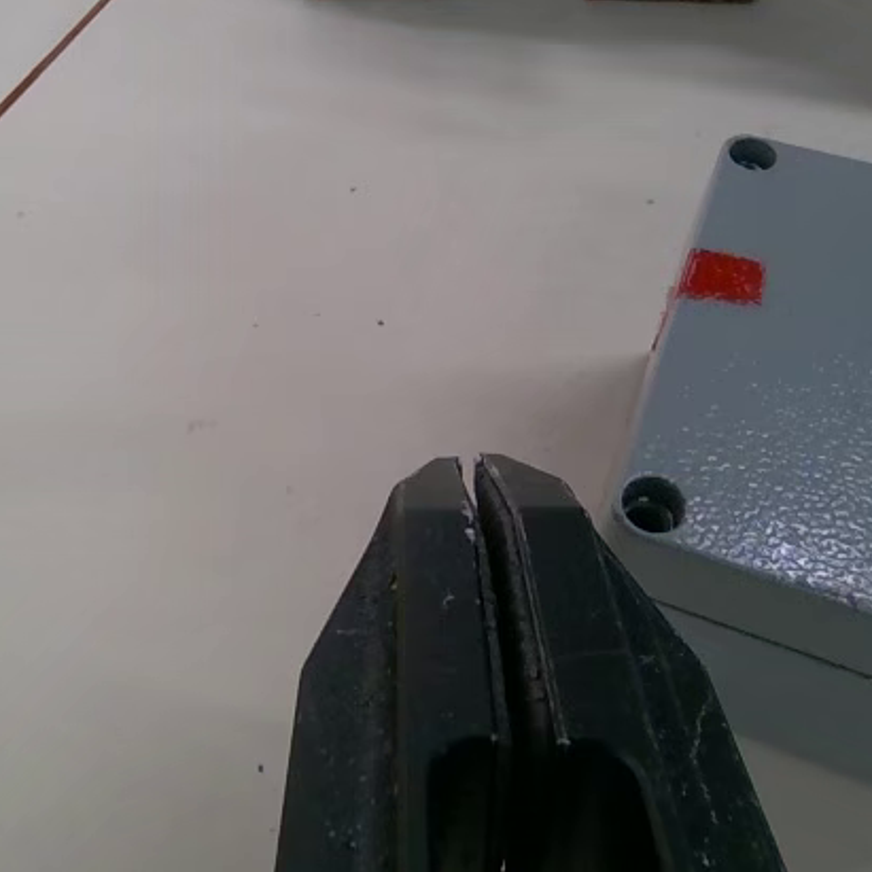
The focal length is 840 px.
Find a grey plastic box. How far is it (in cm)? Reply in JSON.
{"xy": [847, 444], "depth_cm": 10.3}
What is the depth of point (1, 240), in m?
0.205
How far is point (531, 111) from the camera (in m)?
0.224
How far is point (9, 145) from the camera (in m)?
0.225
